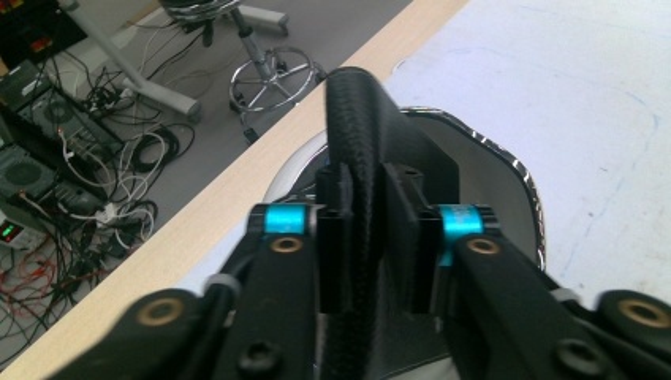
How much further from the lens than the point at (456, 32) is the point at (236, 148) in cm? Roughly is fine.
92cm
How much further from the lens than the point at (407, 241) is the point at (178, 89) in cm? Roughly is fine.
146cm
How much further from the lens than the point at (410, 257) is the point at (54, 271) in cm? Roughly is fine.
109cm
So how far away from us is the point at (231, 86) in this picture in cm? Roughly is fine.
124cm
